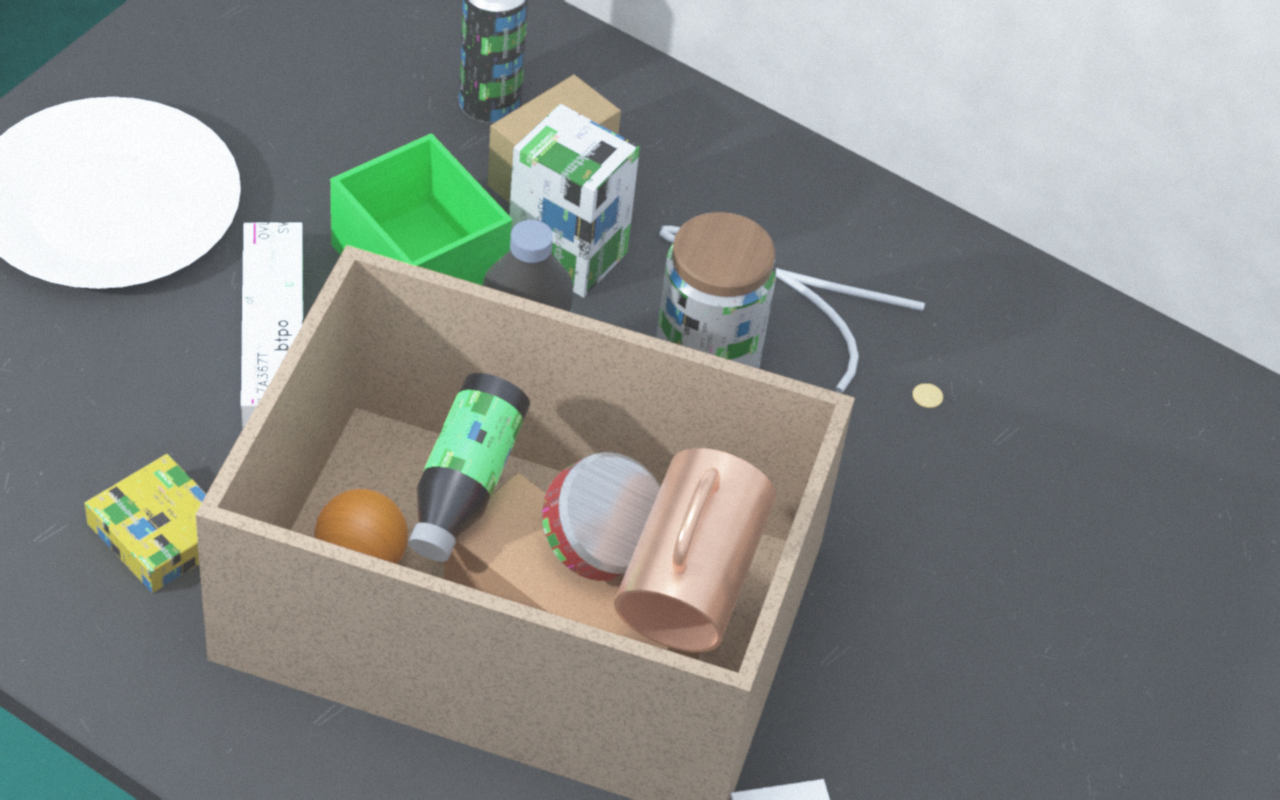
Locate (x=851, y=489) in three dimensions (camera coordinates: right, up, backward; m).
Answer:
(0.161, -0.068, -1.940)

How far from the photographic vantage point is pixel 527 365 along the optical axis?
184.5 cm

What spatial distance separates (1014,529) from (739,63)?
1.663 ft

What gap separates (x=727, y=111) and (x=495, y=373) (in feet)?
1.449

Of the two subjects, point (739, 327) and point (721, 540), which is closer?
point (721, 540)

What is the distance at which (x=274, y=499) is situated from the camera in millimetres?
1800

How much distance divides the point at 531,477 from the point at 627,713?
294mm

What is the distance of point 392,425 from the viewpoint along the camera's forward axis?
1939 millimetres

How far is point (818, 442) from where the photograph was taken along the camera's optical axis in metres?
1.805

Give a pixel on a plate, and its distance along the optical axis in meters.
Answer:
[112, 192], 2.068 meters

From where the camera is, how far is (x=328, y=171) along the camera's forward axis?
210.9 cm

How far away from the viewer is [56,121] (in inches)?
82.42

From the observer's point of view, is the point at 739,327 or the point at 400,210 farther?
the point at 400,210

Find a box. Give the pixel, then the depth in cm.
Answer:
(577, 192), 196.1 cm

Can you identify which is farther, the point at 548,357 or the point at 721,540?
the point at 548,357

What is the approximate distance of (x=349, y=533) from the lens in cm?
179.7

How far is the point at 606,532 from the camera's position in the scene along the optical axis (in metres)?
1.733

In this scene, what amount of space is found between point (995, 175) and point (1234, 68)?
26.4 centimetres

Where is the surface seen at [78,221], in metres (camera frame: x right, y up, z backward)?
(-0.451, 0.143, -2.044)
